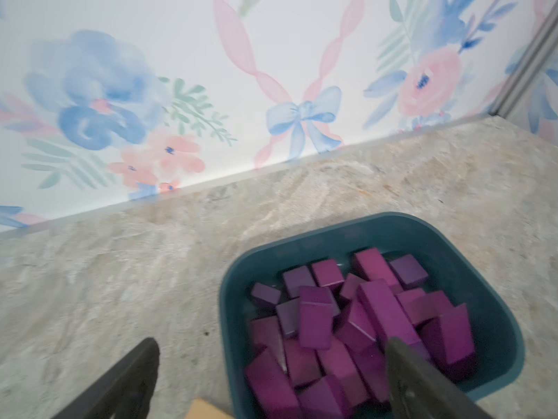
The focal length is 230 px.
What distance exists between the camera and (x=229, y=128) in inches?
15.40

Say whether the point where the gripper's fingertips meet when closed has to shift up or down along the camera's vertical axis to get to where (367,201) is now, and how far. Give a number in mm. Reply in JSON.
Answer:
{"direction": "up", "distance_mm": 63}

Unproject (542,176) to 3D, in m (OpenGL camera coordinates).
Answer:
(0.446, 0.053, -0.411)

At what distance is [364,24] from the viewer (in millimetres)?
362

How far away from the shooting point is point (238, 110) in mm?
377

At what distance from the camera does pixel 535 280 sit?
0.957 ft

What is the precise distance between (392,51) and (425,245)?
317 millimetres

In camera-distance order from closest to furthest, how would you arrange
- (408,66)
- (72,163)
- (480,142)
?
(72,163) → (408,66) → (480,142)

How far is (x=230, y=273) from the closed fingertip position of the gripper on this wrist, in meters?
0.142

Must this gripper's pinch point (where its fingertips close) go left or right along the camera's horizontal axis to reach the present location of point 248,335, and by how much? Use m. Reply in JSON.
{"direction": "left", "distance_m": 0.030}

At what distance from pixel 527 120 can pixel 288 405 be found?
73.3 cm

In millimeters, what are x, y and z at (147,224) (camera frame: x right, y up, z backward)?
(-203, -22, -354)

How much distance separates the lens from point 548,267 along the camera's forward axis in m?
0.302

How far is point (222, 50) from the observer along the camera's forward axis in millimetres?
318

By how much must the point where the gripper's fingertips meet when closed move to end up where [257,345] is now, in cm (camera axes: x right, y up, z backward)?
(-1.9, -7.4, -13.5)

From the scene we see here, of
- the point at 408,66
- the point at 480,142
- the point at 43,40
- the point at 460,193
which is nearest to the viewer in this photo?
the point at 43,40

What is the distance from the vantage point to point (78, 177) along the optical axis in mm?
356

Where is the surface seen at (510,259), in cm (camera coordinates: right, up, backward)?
(29.8, -6.1, -31.0)

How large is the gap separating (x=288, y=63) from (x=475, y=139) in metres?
0.407

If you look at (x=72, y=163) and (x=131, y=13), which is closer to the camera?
(x=131, y=13)

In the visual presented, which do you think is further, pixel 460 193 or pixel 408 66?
pixel 408 66

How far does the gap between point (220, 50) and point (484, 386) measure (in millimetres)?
419

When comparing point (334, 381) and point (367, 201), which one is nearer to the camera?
point (334, 381)

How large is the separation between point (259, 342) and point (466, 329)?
7.19 inches

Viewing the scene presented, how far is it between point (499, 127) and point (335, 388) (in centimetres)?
60.4

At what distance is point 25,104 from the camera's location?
0.921ft

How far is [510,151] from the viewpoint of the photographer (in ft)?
1.499
